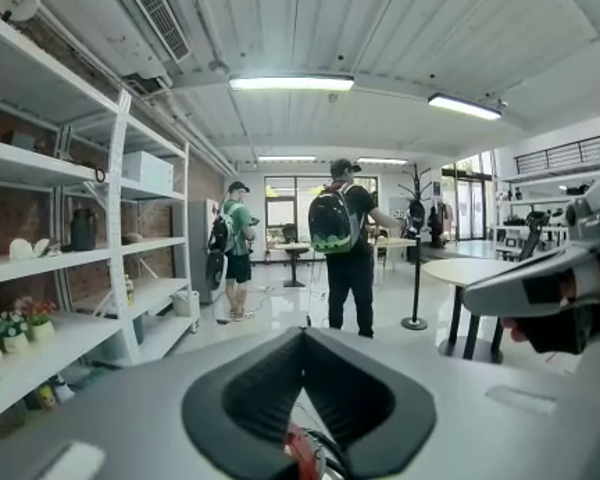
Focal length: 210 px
### how far away is the spot at x=135, y=93 from the camera in this shot
(A) 1.46 meters
(B) 0.56 meters
(C) 0.35 meters
(D) 0.91 meters
(A)

### Is the distance from the camera to the spot at x=177, y=70 smaller than the distance from the camera to the spot at x=247, y=293?
(A) Yes
(B) No
(A)

### nearer the camera? the spot at x=160, y=329 or the spot at x=174, y=120
(A) the spot at x=160, y=329
(B) the spot at x=174, y=120
(A)

### how far the spot at x=232, y=268 from the spot at x=135, y=93
(A) 3.77 meters
(B) 2.07 meters
(C) 6.86 meters
(D) 1.13 meters
(B)

### Depth estimate for the spot at x=232, y=268, please.
(A) 8.64 meters
(B) 1.16 meters
(C) 4.42 meters
(D) 2.26 meters
(D)

### What's the spatial distance between the spot at x=160, y=329 and the spot at x=177, y=70?
(A) 2.62 meters
(B) 5.57 meters
(A)

### Estimate depth: the spot at x=442, y=193.
(A) 16.48 meters
(B) 10.79 meters
(C) 7.07 meters
(D) 4.63 meters
(D)

